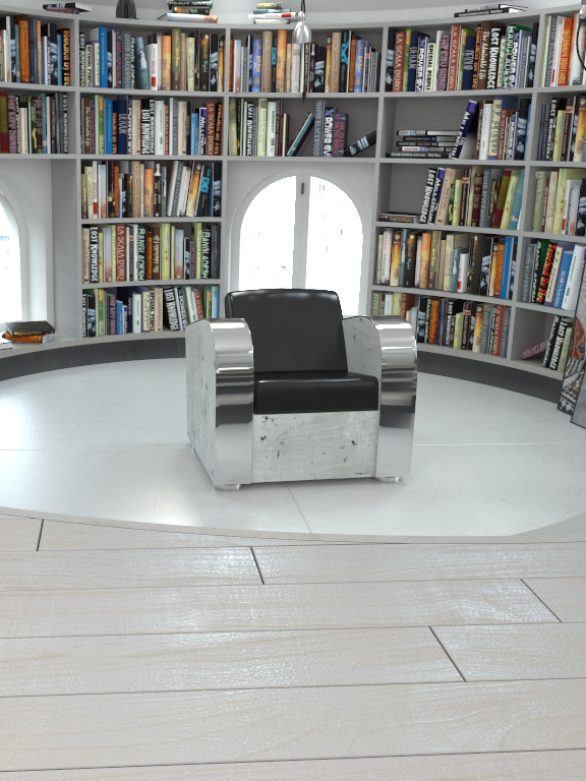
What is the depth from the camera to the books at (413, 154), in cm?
545.8
